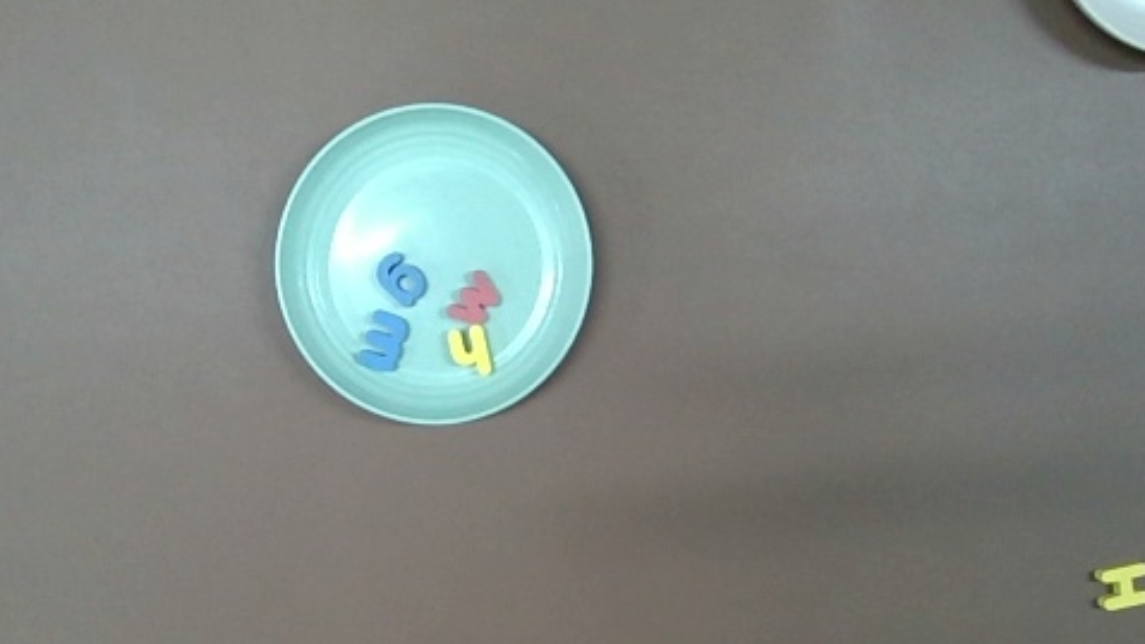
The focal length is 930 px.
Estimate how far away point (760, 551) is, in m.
0.638
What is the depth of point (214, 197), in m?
0.597
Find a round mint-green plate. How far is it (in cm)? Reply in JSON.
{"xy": [434, 238], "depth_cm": 59.7}
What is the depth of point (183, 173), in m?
0.595
